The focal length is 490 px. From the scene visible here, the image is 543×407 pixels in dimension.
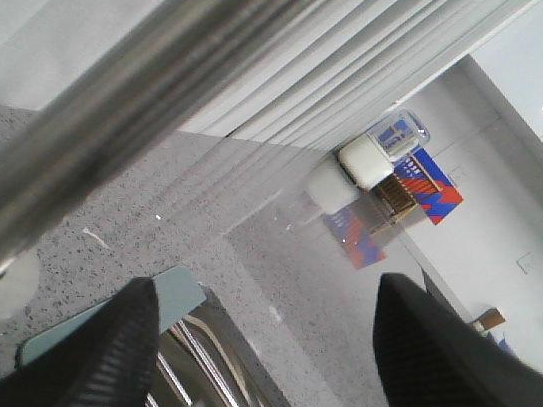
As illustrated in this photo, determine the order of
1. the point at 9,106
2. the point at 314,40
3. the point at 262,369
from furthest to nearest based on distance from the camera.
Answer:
the point at 314,40
the point at 262,369
the point at 9,106

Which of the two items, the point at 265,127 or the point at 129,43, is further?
the point at 265,127

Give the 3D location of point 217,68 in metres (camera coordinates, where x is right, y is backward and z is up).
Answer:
(-0.011, -0.103, 0.028)

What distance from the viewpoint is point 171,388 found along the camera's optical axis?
1.092 ft

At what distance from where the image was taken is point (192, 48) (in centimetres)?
10.0

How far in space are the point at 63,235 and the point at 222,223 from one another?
262 millimetres

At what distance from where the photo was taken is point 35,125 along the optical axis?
111 mm

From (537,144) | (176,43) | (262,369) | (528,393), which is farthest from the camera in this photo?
(537,144)

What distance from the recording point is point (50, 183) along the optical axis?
0.364 feet

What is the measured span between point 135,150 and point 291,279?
21.90 inches

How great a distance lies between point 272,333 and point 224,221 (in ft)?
0.480

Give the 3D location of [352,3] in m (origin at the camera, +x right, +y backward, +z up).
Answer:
(0.093, -0.568, 0.231)

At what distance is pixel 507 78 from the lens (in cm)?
206.6

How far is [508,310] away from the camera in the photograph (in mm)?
2445

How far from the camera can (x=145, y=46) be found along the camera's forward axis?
0.335ft

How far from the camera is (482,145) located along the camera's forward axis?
2388mm

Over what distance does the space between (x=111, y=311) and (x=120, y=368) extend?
1.2 centimetres

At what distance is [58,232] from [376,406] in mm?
456

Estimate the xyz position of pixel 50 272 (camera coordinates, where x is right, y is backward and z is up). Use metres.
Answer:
(-0.130, -0.293, -0.041)

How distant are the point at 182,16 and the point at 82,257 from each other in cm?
26.1

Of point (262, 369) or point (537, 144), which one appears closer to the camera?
point (262, 369)

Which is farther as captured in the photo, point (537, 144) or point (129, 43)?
point (537, 144)

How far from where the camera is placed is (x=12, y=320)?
25.0cm
